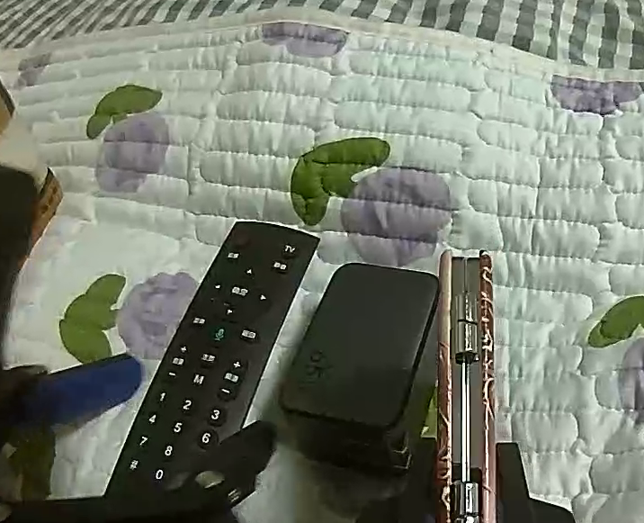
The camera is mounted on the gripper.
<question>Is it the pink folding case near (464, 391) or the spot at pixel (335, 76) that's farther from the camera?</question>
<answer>the spot at pixel (335, 76)</answer>
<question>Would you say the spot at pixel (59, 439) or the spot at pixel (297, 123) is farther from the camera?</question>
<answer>the spot at pixel (297, 123)</answer>
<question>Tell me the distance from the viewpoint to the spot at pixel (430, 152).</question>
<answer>9.0 in</answer>
